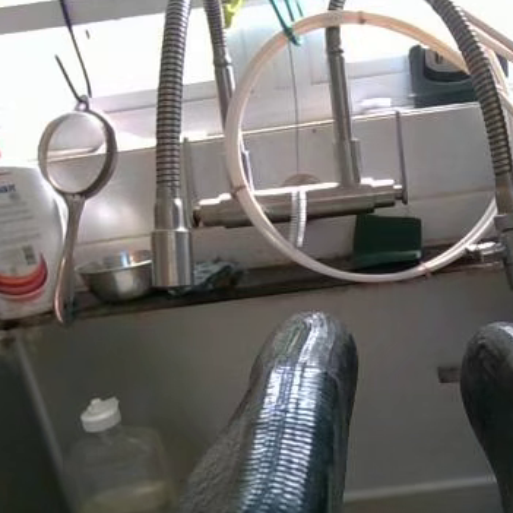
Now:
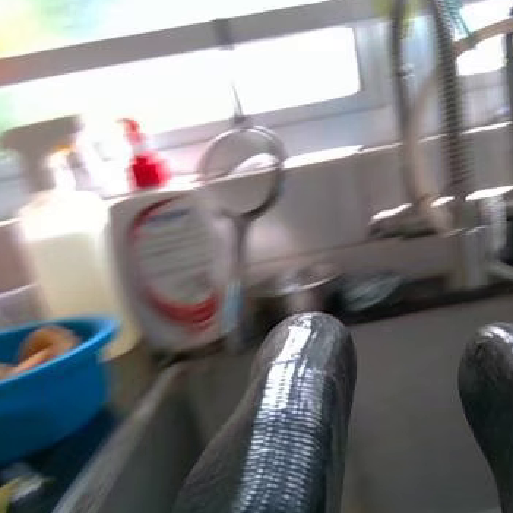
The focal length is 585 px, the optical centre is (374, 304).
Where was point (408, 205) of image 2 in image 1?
[226, 195]
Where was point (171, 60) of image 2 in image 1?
[24, 37]
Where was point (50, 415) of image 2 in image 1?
out of view
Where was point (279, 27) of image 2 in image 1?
[125, 8]
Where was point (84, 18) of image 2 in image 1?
out of view
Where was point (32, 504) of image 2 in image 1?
out of view
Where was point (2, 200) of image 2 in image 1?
out of view
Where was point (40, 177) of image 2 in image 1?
out of view
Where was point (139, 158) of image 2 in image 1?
out of view
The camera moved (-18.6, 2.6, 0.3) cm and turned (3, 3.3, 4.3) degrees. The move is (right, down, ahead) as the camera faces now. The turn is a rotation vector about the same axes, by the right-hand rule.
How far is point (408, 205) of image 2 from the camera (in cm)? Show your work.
In image 1: (226, 195)
Lens distortion: small
With the camera's turn undone = (226, 195) rotated by (-3, -3.3, -4.3) degrees = (184, 238)
Shift in x = 184 - 408 = -224 px
Pixels from centre = 184 - 374 = -190 px
Depth = (focal length * move right - pixels from centre * move ahead) / shift = (585 * (-18.6) - (-190) * 0.3) / (-224) = (-10881 - (-57)) / (-224) = -10824 / (-224) = 48.3 cm
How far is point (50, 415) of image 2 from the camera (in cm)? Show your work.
In image 1: out of view, so can't triangulate
Depth ~ 33.3 cm
